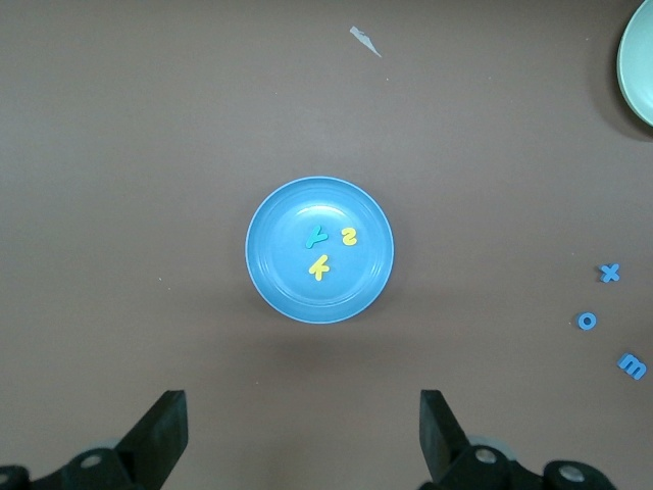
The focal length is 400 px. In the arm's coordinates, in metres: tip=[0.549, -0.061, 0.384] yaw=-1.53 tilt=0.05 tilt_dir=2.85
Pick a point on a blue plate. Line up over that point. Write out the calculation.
Blue plate: at (318, 245)
Going straight down, the gripper lands at: (326, 257)
Offset right in the picture ≈ -0.010 m
Offset up in the picture ≈ 0.017 m
Picture right, in the arm's axes = (cos(yaw), sin(yaw)) = (cos(-1.53), sin(-1.53)) = (0.041, -0.999)
Picture up, in the arm's axes = (-sin(yaw), cos(yaw)) = (0.999, 0.041)
Move = offset right * picture right + offset up * picture up = -0.010 * (0.041, -0.999) + 0.017 * (0.999, 0.041) = (0.017, 0.011) m
New position = tip + move = (0.549, -0.061) + (0.017, 0.011) = (0.566, -0.050) m
Length of the move = sqrt(0.017^2 + 0.011^2) = 0.02025 m
Lined up before moving (within 0.02 m)? 0.02025 >= 0.02, so no
